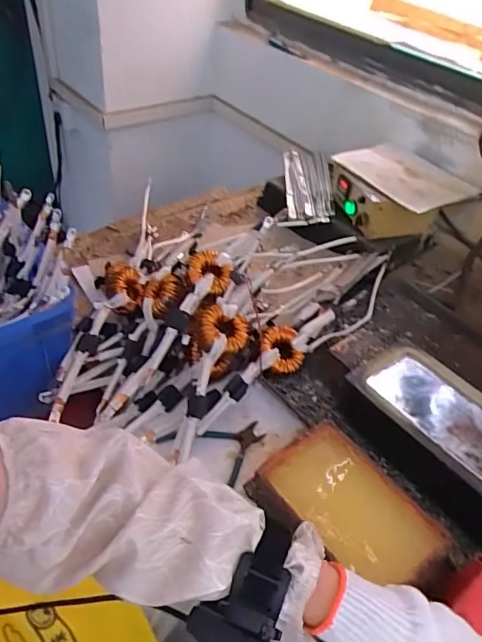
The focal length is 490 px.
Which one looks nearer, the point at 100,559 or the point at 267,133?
the point at 100,559

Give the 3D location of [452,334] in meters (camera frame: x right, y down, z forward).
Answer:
(0.386, 0.026, 0.899)

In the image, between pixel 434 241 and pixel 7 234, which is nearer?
pixel 7 234

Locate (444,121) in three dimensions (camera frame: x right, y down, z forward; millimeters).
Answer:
(437, -429, 1054)

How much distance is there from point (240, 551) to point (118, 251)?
795mm

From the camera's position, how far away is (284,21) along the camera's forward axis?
4.459ft

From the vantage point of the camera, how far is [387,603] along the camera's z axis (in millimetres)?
319

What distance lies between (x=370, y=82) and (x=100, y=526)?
118.2 cm

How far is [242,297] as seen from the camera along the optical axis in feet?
2.486

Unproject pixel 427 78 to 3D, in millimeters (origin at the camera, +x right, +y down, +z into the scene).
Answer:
(410, -535, 1082)

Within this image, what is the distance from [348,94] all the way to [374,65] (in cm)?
8.4

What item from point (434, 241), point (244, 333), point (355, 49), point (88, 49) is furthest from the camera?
point (88, 49)

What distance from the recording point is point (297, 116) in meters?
1.375

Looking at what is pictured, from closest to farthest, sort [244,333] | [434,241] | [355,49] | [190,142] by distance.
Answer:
[244,333], [434,241], [355,49], [190,142]

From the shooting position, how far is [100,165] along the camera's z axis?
167.9 centimetres

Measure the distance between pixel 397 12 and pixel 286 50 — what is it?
0.318 metres

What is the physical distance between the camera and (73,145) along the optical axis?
5.492 ft

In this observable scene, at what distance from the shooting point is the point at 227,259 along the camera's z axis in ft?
2.578

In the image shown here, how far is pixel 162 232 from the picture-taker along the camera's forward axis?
110.0 centimetres

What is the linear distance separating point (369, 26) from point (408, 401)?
3.156 ft

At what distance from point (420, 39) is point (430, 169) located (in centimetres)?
27.7

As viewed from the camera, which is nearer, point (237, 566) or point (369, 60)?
point (237, 566)

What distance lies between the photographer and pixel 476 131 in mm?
995
